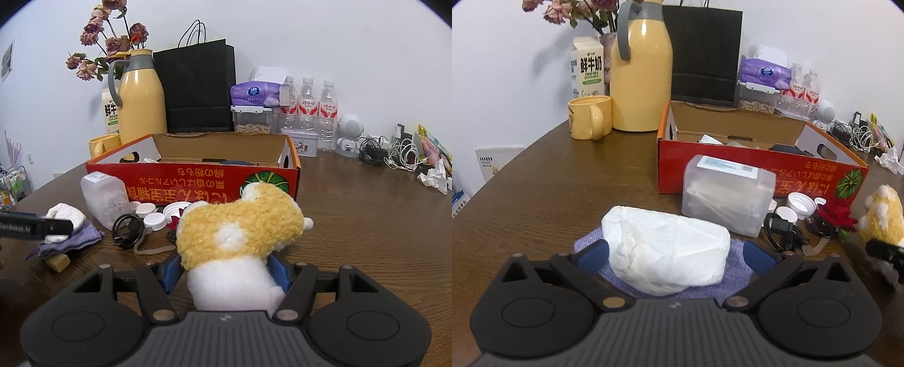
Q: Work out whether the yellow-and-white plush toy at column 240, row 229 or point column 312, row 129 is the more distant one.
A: point column 312, row 129
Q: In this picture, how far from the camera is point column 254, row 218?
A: 12.6cm
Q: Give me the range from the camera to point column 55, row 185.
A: 42.0cm
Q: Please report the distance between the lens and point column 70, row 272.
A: 17.5cm
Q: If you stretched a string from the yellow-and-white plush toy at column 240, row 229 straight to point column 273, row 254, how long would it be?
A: 2.7cm
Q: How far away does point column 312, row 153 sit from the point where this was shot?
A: 52.2cm
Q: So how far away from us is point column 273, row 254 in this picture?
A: 12.5cm
